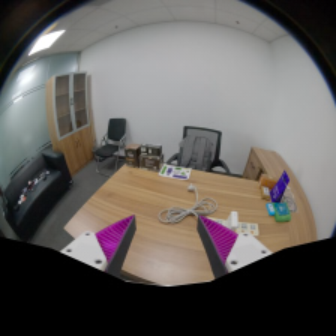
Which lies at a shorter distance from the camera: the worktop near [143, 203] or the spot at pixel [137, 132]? the worktop near [143, 203]
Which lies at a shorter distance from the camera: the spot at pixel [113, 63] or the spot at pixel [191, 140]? the spot at pixel [191, 140]
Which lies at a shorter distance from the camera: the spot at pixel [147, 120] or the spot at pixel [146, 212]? the spot at pixel [146, 212]
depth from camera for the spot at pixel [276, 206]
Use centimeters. 53.8 cm
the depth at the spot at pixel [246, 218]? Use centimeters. 53.7 cm
